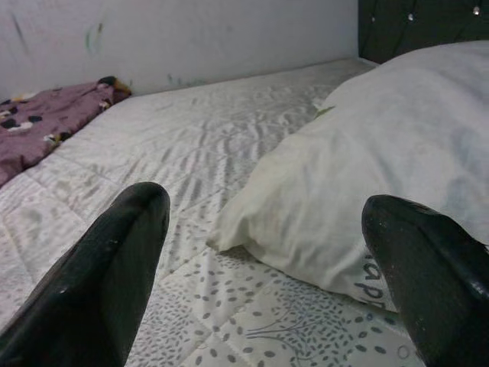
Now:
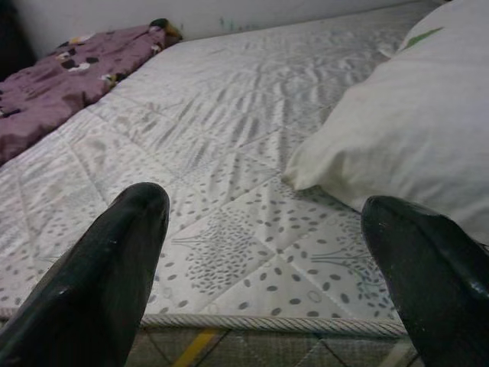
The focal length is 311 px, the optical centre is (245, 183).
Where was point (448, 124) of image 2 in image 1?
[353, 201]
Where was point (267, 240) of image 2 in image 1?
[204, 317]
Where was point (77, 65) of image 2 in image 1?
[18, 124]
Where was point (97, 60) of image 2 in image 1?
[40, 118]
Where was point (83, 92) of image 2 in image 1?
[21, 156]
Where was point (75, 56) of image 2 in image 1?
[16, 114]
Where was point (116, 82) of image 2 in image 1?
[60, 142]
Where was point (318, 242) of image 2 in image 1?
[253, 315]
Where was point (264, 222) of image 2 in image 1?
[202, 296]
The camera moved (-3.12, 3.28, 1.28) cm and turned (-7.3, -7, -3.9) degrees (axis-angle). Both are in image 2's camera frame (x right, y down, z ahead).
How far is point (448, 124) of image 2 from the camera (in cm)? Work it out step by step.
Same point in image 1: (353, 201)
Lens distortion: small
With the camera's turn undone = (353, 201) rotated by (7.3, 7, 3.9) degrees = (397, 170)
Shift in x = 397 − 448 = -51 px
Pixels from centre = 397 − 245 = 152 px
Depth = (focal length × move right − pixels from centre × move ahead) ÷ shift = (311 × (-3.12) − 152 × 1.28) ÷ (-51) = (-970.32 − 194.56) ÷ (-51) = -1164.88 ÷ (-51) = 22.8 cm
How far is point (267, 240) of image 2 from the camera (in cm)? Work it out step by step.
Same point in image 1: (204, 317)
Lens distortion: small
With the camera's turn undone = (204, 317) rotated by (7.3, 7, 3.9) degrees = (236, 270)
Shift in x = 236 − 267 = -31 px
Pixels from centre = 236 − 245 = -9 px
Depth = (focal length × move right − pixels from centre × move ahead) ÷ shift = (311 × (-3.12) − (-9) × 1.28) ÷ (-31) = (-970.32 − (-11.52)) ÷ (-31) = -958.8 ÷ (-31) = 30.9 cm
